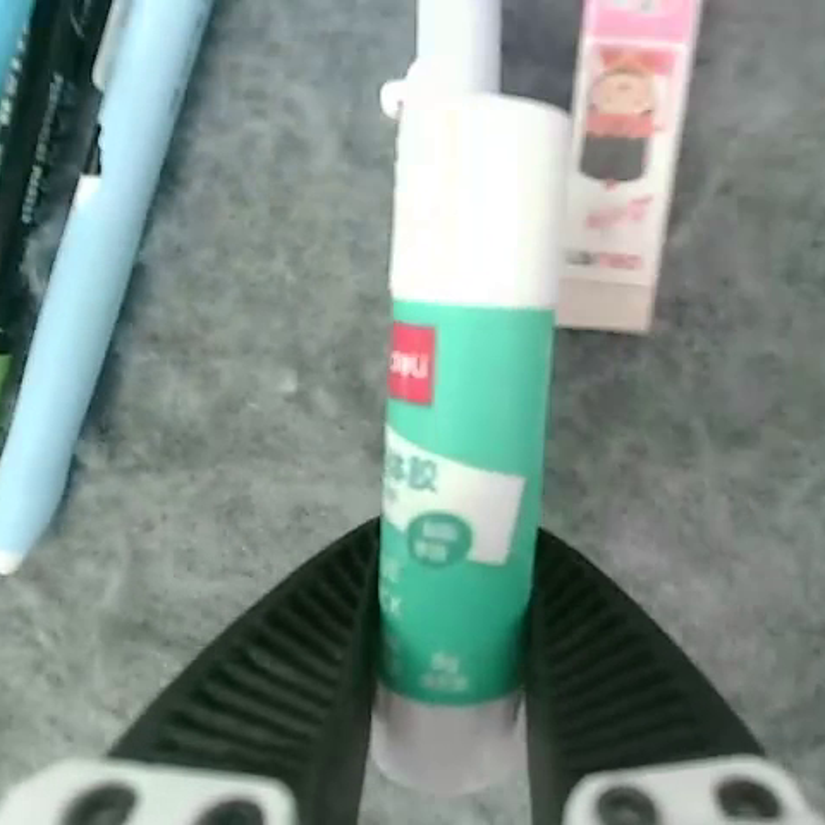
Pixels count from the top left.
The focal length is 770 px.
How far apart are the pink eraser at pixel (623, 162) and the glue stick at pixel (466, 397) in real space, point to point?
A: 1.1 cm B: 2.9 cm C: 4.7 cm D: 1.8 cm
C

